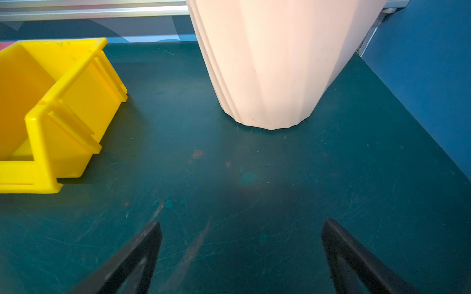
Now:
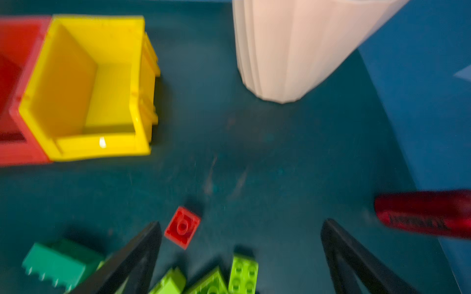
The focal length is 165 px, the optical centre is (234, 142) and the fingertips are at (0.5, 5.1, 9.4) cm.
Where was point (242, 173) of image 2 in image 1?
[196, 236]
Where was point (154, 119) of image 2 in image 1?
[91, 147]
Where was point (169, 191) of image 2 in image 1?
[70, 260]
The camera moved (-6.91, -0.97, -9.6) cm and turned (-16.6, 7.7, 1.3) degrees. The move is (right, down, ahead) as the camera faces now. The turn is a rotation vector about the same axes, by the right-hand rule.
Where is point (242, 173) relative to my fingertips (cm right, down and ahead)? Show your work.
Same point in image 1: (196, 236)
Lens distortion: small
With the camera's turn undone = (196, 236) rotated by (16.6, -7.7, -1.3) degrees = (179, 183)
Parallax in x = 179 - 242 = -63 px
Pixels from centre = 179 - 234 = -55 px
Depth = (focal length * move right - pixels from centre * move ahead) / parallax = (165 * (-6.91) - (-55) * (-9.6)) / (-63) = (-1140.15 - 528) / (-63) = -1668.15 / (-63) = 26.5 cm
Right of the camera ≈ 1.3 cm
Down from the camera ≈ 4.7 cm
Offset = (right, down, depth) - fingertips = (1.3, 4.7, 26.5) - (0.5, 5.1, 9.4) = (0.8, -0.4, 17.1) cm
Between the fingers? no
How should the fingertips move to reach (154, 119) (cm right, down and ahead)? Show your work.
Same point in image 1: (91, 147)
Lens distortion: small
With the camera's turn undone = (91, 147) rotated by (16.6, -7.7, -1.3) degrees = (40, 99)
Parallax in x = 40 - 154 = -114 px
Pixels from centre = 40 - 234 = -194 px
Depth = (focal length * move right - pixels from centre * move ahead) / parallax = (165 * (-6.91) - (-194) * (-9.6)) / (-114) = (-1140.15 - 1862.4) / (-114) = -3002.55 / (-114) = 26.3 cm
Right of the camera ≈ -12.7 cm
Down from the camera ≈ -3.3 cm
Offset = (right, down, depth) - fingertips = (-12.7, -3.3, 26.3) - (0.5, 5.1, 9.4) = (-13.2, -8.4, 16.9) cm
Between the fingers? no
